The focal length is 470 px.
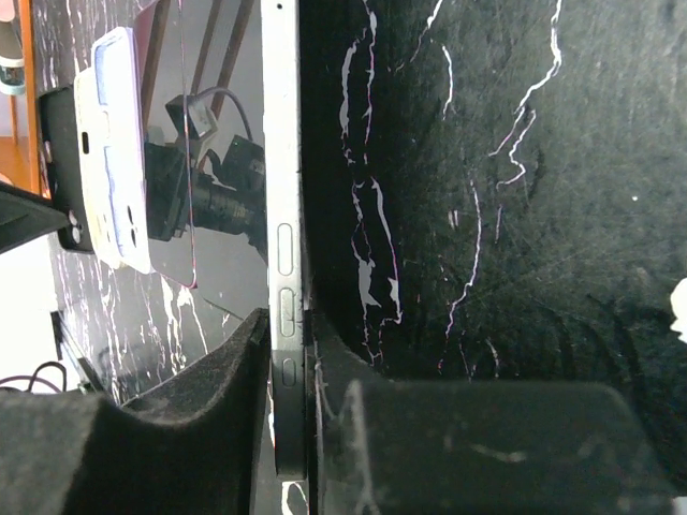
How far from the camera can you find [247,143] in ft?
0.60

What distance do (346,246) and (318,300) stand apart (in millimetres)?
27

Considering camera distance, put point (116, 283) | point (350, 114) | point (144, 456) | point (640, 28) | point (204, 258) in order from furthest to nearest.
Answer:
1. point (116, 283)
2. point (204, 258)
3. point (350, 114)
4. point (640, 28)
5. point (144, 456)

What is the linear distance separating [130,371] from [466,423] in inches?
17.76

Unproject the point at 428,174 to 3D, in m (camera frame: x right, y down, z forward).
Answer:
(0.022, -0.022, 0.125)

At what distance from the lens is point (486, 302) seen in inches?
4.65

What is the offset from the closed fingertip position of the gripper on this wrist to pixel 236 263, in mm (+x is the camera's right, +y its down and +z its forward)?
(-29, -16, 60)

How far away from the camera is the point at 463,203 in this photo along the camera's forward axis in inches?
4.69

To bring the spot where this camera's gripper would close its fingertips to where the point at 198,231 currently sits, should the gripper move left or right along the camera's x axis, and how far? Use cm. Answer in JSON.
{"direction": "left", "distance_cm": 5.6}

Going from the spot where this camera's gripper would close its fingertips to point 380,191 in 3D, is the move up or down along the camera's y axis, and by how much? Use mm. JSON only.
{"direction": "up", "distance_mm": 39}

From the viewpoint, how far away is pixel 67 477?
0.03 metres

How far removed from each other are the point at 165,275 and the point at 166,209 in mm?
46

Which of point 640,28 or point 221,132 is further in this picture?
point 221,132

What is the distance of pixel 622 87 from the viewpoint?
0.09 meters

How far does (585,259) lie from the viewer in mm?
99

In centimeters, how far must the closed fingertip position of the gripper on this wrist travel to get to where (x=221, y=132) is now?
9.6

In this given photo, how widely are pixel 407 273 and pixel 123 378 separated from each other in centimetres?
40.2

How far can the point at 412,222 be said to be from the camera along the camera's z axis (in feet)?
0.43

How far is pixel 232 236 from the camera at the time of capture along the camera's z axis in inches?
8.16

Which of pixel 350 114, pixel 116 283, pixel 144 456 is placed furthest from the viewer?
pixel 116 283

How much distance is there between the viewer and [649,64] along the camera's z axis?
86 millimetres

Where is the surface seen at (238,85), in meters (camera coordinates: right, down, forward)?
(-0.042, -0.068, 0.182)

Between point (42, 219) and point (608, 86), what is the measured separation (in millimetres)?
460

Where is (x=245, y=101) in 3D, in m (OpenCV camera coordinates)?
(-0.039, -0.061, 0.180)

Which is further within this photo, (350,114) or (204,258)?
(204,258)

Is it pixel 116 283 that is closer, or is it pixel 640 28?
pixel 640 28
